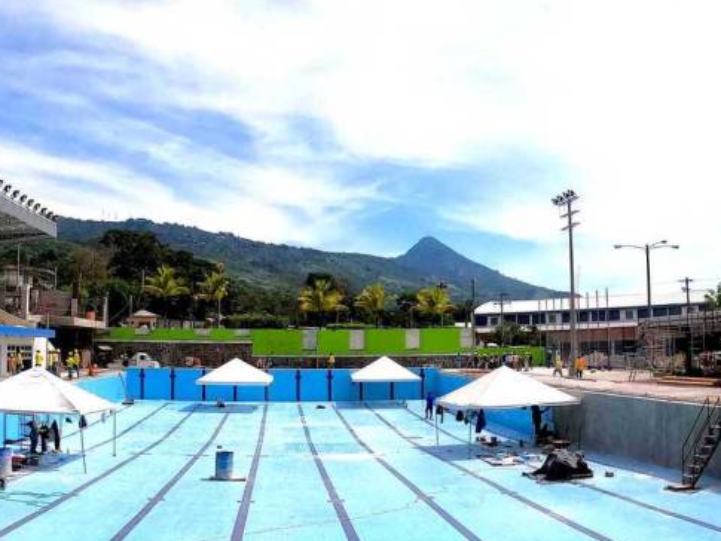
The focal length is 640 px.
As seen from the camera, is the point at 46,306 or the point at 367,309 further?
the point at 367,309

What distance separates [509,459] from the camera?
1653cm

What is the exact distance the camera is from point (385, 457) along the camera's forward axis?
1737 centimetres

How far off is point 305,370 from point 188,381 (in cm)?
616

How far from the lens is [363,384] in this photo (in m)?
33.5

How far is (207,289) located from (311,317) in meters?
11.0

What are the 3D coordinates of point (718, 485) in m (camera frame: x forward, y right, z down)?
(13.77, 6.99, 4.28)

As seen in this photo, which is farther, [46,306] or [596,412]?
[46,306]

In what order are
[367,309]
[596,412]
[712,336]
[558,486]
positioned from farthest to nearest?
[367,309], [712,336], [596,412], [558,486]

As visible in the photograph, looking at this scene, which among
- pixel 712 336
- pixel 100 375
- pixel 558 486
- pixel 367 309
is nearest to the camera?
pixel 558 486

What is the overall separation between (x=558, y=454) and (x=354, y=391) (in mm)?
19209

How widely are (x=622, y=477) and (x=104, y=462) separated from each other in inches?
471

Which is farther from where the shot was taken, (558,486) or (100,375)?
(100,375)

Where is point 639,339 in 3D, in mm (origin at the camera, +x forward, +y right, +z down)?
(49401, 19806, 5021)

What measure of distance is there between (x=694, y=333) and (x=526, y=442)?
1686 centimetres

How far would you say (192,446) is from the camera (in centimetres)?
1825

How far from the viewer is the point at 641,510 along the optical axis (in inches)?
473

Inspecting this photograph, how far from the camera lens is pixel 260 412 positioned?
26.9m

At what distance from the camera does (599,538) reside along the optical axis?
1039 centimetres

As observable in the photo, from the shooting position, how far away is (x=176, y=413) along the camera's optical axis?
25.4 meters

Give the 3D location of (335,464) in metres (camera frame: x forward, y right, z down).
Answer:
(16.21, -0.76, 4.88)

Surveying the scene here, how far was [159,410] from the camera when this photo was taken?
26336mm

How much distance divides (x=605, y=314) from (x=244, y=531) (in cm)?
7893
